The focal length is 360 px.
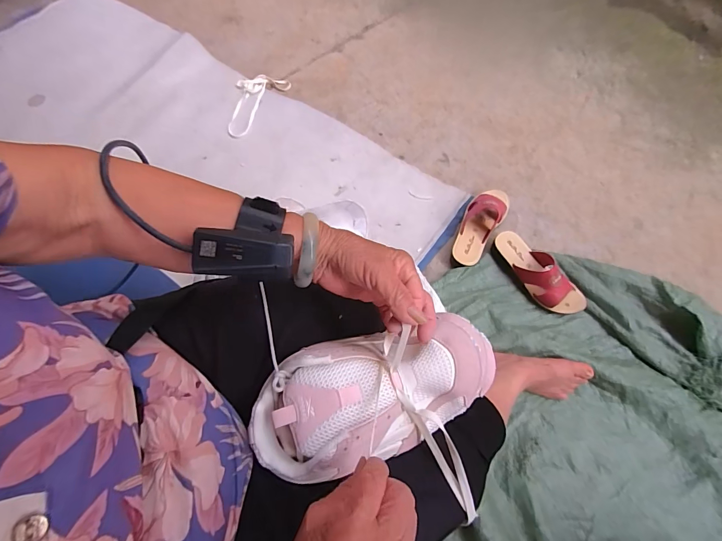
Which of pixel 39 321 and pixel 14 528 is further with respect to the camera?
pixel 39 321

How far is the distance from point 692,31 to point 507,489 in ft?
4.810

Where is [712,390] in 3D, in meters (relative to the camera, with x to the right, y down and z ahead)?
(0.655, 0.224, 0.668)

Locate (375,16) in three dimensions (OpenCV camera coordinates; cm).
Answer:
(4.8, -82.4, 116.2)

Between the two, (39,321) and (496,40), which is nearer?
(39,321)

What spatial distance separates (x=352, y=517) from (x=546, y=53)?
4.644 feet

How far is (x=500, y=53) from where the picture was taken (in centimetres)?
120.8

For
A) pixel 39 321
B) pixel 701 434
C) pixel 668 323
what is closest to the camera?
pixel 39 321

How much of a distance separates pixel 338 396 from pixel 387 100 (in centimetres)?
92.6

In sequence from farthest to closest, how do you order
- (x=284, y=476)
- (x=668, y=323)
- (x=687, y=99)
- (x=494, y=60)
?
(x=494, y=60)
(x=687, y=99)
(x=668, y=323)
(x=284, y=476)

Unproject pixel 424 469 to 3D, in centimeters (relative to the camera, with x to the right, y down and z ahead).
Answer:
(6.7, 20.8, 37.4)

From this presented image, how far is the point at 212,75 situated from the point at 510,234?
987mm

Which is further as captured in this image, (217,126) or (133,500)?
(217,126)

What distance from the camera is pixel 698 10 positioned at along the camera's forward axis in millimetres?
1191

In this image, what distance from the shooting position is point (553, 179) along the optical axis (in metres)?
0.935

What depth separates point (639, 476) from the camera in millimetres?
636

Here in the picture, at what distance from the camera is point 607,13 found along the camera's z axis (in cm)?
120.1

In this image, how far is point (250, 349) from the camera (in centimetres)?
37.4

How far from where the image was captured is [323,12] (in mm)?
1206

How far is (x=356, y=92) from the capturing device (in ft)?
3.462

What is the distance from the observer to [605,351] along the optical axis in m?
0.739

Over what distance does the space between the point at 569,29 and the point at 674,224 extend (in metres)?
0.771

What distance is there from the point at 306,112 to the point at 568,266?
788mm
